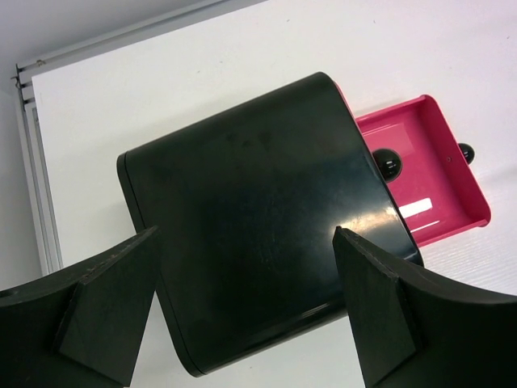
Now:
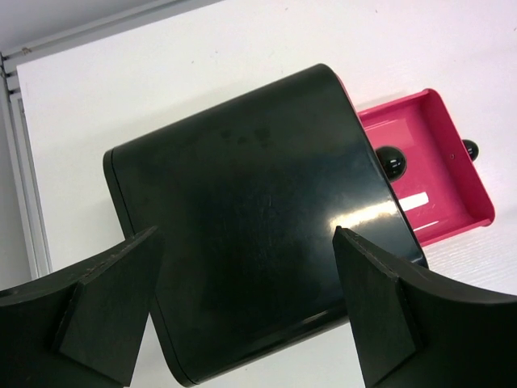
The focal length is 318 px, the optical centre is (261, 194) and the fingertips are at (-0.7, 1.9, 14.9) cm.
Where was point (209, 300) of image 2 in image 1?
[216, 293]
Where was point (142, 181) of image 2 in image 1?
[154, 182]
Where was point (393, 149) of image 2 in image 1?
[389, 152]
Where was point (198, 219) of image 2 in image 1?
[205, 217]
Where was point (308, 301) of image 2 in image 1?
[308, 294]
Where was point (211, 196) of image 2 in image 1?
[217, 196]
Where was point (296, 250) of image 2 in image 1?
[297, 246]
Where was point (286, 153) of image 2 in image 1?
[287, 156]
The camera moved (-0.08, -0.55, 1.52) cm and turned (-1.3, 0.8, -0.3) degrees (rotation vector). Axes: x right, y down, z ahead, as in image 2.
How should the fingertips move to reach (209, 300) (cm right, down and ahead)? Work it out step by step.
In image 1: (216, 293)
Lens distortion: small
Without the rotation = (216, 293) rotated by (1.3, -0.8, 0.3) degrees = (211, 285)
Disparity in y = 285 - 300 = -15 px
Pixels from centre = 285 - 194 = 91 px
Depth = (focal length * move down - pixels from centre * move ahead) / disparity = (318 * (-0.55) - 91 * 1.52) / (-15) = (-174.9 - 138.32) / (-15) = -313.22 / (-15) = 20.9 cm
Right of the camera = (x - centre x) * depth / focal length = (209 - 261) * 20.9 / 318 = -3.4 cm
Down from the camera = (y - centre y) * depth / focal length = (300 - 194) * 20.9 / 318 = 7.0 cm
Offset = (right, down, depth) - fingertips = (-3.4, 7.0, 20.9) - (-0.7, 1.9, 14.9) = (-2.7, 5.1, 6.0) cm
Would the fingertips close on that exact spot? no
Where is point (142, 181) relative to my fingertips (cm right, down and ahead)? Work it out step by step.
In image 1: (154, 182)
Lens distortion: small
Without the rotation = (154, 182) rotated by (1.3, -0.8, 0.3) degrees = (149, 174)
Disparity in x = 149 - 142 = 7 px, too small to triangulate
Depth by eye ≈ 23.2 cm
Right of the camera = (x - centre x) * depth / focal length = (142 - 261) * 23.2 / 318 = -8.7 cm
Down from the camera = (y - centre y) * depth / focal length = (181 - 194) * 23.2 / 318 = -0.9 cm
Offset = (right, down, depth) - fingertips = (-8.7, -0.9, 23.2) - (-0.7, 1.9, 14.9) = (-8.0, -2.8, 8.3) cm
Would the fingertips close on that exact spot? no
